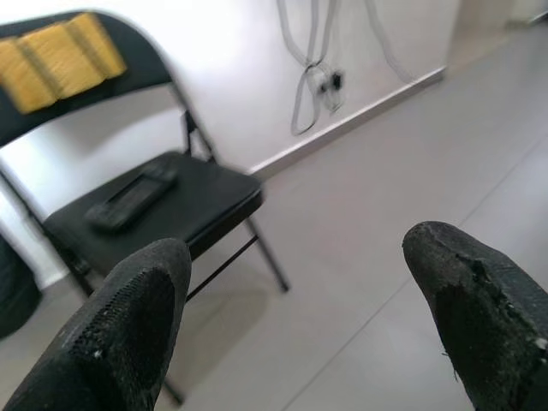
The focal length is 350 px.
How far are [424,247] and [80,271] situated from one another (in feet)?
2.631

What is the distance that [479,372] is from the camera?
7.0 centimetres

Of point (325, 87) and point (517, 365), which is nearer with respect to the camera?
point (517, 365)

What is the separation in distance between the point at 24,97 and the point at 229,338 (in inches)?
27.90

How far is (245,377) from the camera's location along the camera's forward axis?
84.1cm

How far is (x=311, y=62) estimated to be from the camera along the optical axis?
131.2 centimetres

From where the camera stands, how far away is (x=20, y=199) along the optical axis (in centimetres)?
69.1

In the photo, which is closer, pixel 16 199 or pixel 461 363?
pixel 461 363

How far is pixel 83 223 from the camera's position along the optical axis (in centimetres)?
75.5

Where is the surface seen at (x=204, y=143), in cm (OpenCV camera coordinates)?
(-17.8, -15.5, 88.8)

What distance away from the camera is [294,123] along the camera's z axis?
55.22 inches

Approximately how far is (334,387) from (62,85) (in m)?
0.870

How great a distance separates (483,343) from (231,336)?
92.3cm

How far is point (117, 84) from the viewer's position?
0.751 meters

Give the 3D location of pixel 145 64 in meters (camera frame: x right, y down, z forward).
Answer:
(-0.292, -0.319, 0.789)

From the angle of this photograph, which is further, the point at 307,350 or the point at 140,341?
the point at 307,350

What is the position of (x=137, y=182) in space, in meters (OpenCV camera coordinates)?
(-0.312, -0.048, 0.791)

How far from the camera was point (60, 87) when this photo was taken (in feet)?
2.190

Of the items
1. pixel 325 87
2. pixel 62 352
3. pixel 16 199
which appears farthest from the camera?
pixel 325 87

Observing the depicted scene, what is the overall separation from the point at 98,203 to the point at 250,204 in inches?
13.96

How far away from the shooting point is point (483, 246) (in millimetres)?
79

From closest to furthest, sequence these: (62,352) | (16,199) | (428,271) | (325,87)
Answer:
(62,352) < (428,271) < (16,199) < (325,87)
